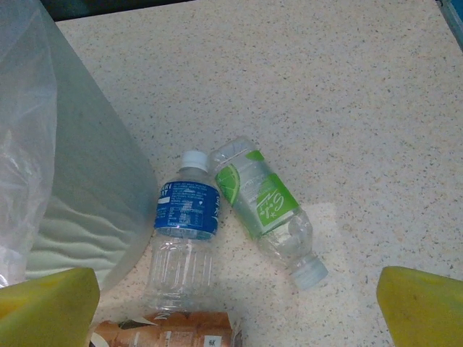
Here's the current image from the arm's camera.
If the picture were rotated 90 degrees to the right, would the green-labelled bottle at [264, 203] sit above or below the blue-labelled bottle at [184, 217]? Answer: Below
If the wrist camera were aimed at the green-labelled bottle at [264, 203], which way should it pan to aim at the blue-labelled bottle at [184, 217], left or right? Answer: Left
